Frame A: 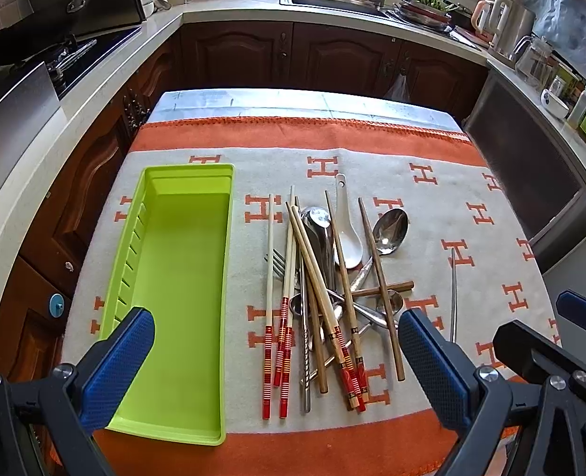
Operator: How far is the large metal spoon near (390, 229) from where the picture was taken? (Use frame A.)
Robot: approx. 13.4 inches
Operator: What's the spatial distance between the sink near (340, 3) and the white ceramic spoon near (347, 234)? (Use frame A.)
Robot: approx. 43.5 inches
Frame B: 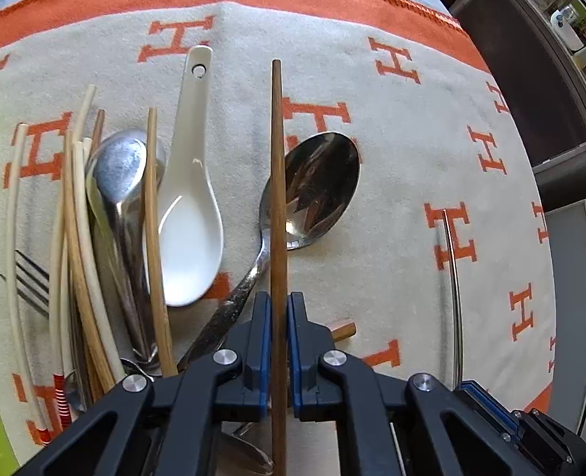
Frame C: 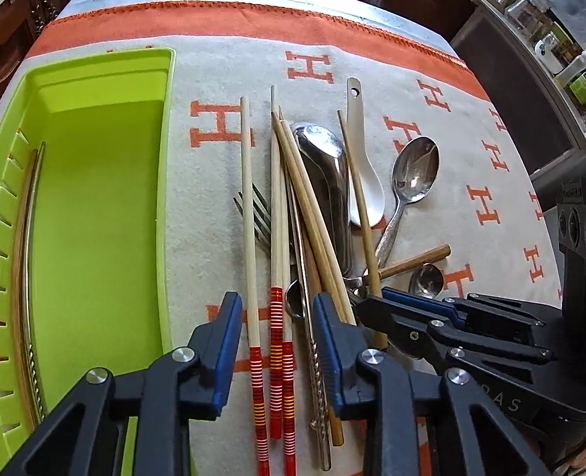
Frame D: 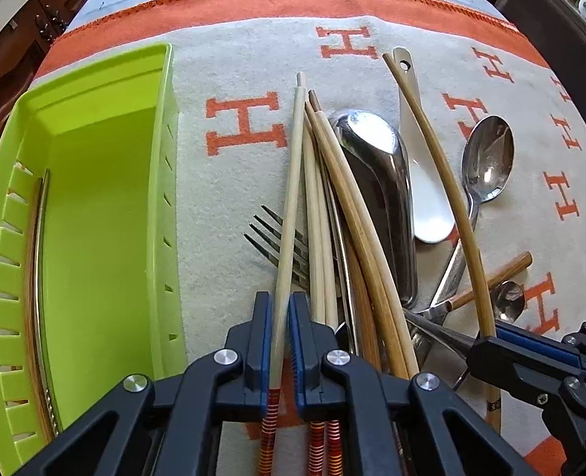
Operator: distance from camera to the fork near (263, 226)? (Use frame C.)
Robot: approx. 7.0 inches
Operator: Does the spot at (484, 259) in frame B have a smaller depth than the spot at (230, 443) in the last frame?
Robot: no
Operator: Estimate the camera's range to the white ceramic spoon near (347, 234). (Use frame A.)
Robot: approx. 13.6 inches
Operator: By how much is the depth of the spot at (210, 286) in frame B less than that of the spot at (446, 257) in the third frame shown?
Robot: 3.4 inches
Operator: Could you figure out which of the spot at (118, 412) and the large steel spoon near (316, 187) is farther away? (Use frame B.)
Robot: the large steel spoon near (316, 187)
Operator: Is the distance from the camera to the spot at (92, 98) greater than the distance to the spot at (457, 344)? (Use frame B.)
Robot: no
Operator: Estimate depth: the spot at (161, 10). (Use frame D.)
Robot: approx. 7.7 inches
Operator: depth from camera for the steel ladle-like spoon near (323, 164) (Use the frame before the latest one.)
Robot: approx. 7.2 inches
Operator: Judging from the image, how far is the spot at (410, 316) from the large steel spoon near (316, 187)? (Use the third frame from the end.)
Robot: approx. 3.7 inches
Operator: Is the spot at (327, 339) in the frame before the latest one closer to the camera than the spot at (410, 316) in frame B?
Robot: yes
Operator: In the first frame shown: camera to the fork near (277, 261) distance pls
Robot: approx. 12.5 inches
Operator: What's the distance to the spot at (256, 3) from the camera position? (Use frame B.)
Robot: approx. 6.8 inches
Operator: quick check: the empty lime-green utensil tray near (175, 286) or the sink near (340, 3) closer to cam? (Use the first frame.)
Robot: the empty lime-green utensil tray
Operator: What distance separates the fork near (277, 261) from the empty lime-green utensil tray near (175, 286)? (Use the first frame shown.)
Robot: approx. 4.5 inches
